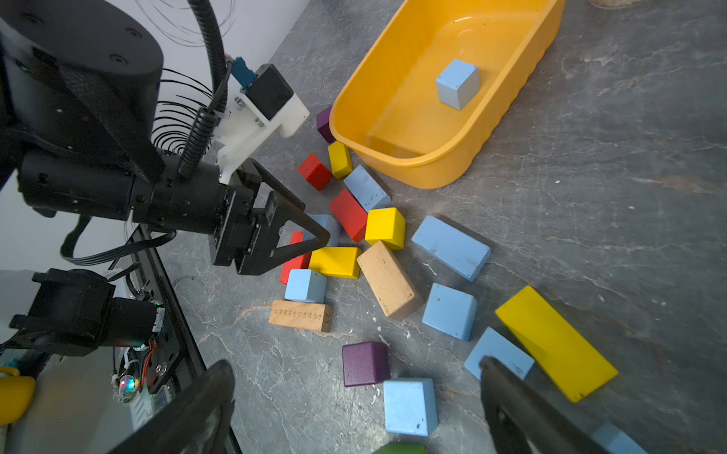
What distance lies between the blue cube at (x=409, y=406) and the tips of the gripper?
A: 11.0 cm
B: 24.1 cm
C: 5.0 cm
A
How much farther forward along the approach axis is the purple cube at (x=364, y=363) than the fingertips?
A: 4.0 cm
B: 7.1 cm
B
Compute the lateral displacement of the purple cube at (x=364, y=363) from the center of the fingertips. [cm]
Right by 0.6 cm.
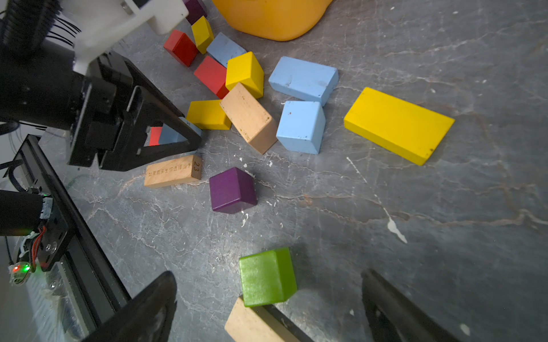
What distance lies between the green block and the tips of the gripper?
A: 3.6 cm
B: 11.1 cm
C: 6.3 cm
A
How much farther forward along the approach axis is the purple cube than the fingertips?
A: 0.9 cm
B: 1.8 cm
C: 3.5 cm
D: 6.9 cm
D
Compute the lateral displacement of the purple cube from the center of the fingertips.
A: right by 3.0 cm
B: left by 3.0 cm
B
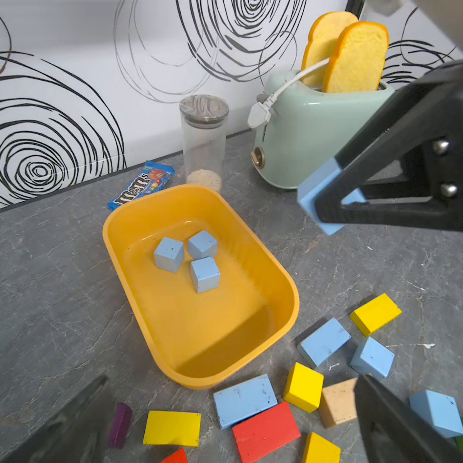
What distance lies between the tray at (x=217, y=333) and the tips of the gripper?
A: 10.9 cm
B: 22.7 cm
B
How much farther forward along the approach axis is the blue building blocks than the fingertips?
A: 11.2 cm
B: 20.8 cm
B
Compute the lateral displacement of the toaster from the center of the fingertips.
A: left by 11.6 cm
B: right by 11.6 cm
B
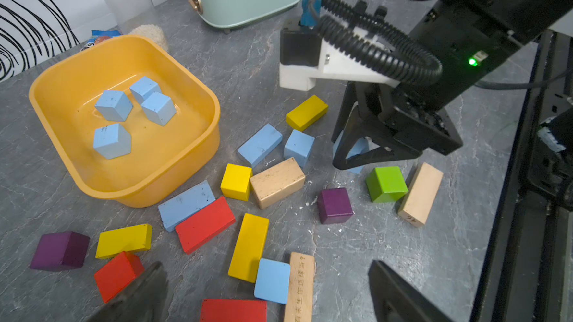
What distance lies between the green light at (x=472, y=62) and the tips of the gripper?
A: 16.7 cm
B: 4.8 cm
C: 8.9 cm
D: 31.1 cm
A
How much farther forward along the approach axis is the blue plug at (x=310, y=10) than the fingertips?
A: 17.8 cm
B: 6.7 cm
C: 10.9 cm
C
Compute the lateral displacement of the blue plug at (x=310, y=10) from the center of the fingertips.
A: right by 3.0 cm
B: left by 3.0 cm
A
